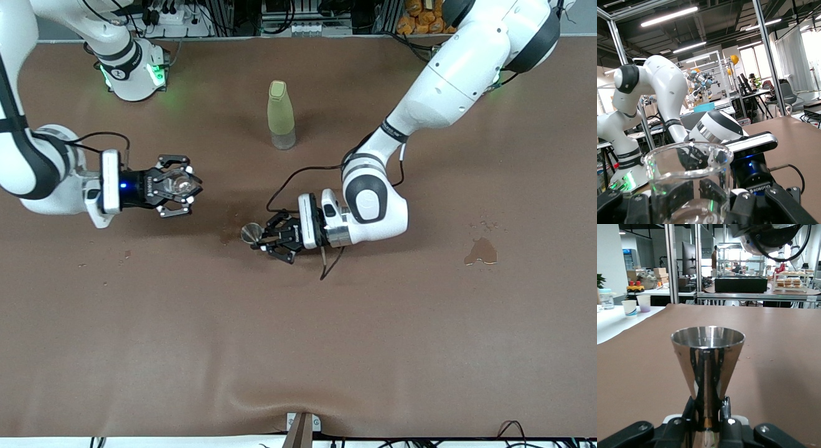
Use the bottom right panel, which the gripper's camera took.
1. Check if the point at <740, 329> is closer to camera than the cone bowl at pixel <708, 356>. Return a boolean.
False
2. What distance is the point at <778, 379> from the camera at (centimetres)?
43.0 cm
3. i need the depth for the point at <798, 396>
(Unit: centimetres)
37.2 cm
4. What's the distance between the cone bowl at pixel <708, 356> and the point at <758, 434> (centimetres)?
5.2 cm
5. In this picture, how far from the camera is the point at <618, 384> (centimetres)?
43.2 cm
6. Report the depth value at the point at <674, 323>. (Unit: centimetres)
86.3 cm
